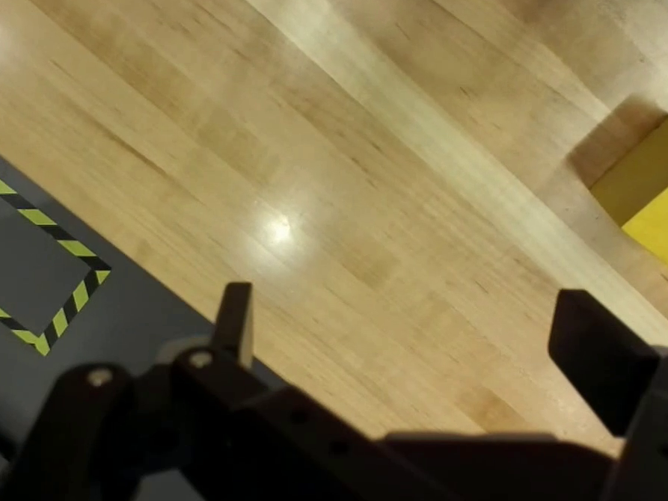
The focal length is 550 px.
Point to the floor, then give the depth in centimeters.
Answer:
(9,236), 164.9 centimeters

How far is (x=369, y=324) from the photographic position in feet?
1.17

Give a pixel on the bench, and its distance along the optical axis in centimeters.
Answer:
(349, 167), 30.9 centimeters

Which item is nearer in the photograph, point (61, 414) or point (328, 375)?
point (61, 414)

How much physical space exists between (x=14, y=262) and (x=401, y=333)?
66.74 inches

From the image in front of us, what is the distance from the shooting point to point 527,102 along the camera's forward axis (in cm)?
28.1

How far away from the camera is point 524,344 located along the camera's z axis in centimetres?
34.6

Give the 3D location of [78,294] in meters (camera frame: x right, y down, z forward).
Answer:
(-0.813, 0.141, 1.704)

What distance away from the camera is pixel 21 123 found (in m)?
0.32

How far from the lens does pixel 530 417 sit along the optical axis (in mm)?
371

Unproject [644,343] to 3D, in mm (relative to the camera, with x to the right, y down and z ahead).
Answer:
(72, 22, 131)

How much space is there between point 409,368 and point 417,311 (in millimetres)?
45

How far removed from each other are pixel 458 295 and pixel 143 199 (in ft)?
0.67

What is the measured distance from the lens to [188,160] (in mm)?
321

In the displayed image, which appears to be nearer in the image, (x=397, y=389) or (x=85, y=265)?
(x=397, y=389)

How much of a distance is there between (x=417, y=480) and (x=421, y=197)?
0.25m

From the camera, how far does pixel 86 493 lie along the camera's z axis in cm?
7.8

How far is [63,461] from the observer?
8.2 centimetres

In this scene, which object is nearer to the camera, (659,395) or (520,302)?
(659,395)
